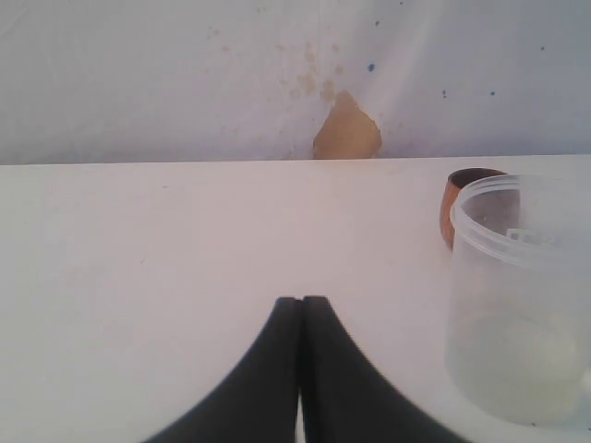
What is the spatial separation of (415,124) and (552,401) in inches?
20.38

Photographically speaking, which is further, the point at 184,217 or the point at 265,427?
the point at 184,217

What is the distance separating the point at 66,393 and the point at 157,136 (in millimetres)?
498

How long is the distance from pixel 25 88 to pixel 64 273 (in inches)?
16.09

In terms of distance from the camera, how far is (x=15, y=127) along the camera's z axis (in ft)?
2.486

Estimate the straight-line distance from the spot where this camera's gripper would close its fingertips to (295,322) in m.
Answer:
0.022

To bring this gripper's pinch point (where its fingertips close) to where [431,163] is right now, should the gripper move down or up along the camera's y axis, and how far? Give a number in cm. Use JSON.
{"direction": "up", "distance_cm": 9.0}

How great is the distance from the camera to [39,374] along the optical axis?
0.347m

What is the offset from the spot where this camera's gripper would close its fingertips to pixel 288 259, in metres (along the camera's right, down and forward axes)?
(-0.008, 0.029, 0.356)

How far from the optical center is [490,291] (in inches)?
10.29

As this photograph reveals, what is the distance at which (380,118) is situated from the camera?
0.738 m

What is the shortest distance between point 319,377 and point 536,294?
0.205m

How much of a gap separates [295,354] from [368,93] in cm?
67.4

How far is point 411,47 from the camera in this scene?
688 mm

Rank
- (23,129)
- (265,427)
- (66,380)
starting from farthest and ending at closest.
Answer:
(23,129) → (66,380) → (265,427)

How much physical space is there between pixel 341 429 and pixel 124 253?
476 mm

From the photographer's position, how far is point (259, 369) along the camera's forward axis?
80mm

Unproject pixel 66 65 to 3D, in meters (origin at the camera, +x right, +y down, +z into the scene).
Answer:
(-0.350, -0.209, 0.707)

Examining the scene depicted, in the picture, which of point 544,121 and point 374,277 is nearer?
point 374,277

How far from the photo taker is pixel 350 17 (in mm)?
672

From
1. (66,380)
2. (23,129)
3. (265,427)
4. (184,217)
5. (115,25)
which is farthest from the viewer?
(23,129)

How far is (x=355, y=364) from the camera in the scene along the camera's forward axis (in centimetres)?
8.3

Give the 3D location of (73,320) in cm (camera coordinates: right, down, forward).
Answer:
(-19.3, 10.4, 40.1)

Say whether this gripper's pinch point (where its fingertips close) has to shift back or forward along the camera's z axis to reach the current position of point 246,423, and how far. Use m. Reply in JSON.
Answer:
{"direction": "back", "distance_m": 0.056}

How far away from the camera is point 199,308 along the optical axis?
40.9cm

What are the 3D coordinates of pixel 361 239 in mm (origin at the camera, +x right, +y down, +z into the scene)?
(75, 42, 507)

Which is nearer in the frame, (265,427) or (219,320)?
(265,427)
